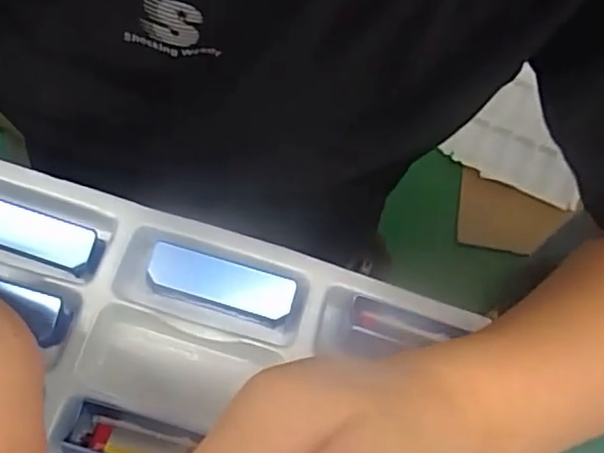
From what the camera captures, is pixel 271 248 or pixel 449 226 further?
pixel 449 226

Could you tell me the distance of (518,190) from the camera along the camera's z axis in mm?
1367

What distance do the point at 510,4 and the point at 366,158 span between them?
130 millimetres

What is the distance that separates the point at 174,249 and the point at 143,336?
0.052 m

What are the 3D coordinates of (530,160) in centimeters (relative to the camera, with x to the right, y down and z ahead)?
(46.8, -13.2, 137.4)

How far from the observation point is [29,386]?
160mm

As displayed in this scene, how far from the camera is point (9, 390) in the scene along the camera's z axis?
0.154 m

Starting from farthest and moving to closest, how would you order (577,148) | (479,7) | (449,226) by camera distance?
(449,226) → (577,148) → (479,7)

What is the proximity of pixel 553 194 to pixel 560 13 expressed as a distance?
1179 mm

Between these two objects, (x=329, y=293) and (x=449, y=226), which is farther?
(x=449, y=226)

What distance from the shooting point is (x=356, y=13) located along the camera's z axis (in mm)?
258

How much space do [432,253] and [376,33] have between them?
3.615ft

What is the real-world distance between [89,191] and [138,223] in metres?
0.034

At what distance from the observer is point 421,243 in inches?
52.67

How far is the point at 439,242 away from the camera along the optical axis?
52.71 inches

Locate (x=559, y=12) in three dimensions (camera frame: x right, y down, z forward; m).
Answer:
(0.095, -0.079, 0.254)

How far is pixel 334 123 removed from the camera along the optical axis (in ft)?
1.090

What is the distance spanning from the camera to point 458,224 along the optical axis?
1345mm

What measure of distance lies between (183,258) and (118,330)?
0.055 meters

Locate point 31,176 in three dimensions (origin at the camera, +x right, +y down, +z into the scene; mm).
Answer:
(-152, -28, 331)

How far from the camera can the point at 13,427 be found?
5.80 inches

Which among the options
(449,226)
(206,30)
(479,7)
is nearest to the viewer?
(479,7)

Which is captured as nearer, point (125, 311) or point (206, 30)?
point (206, 30)
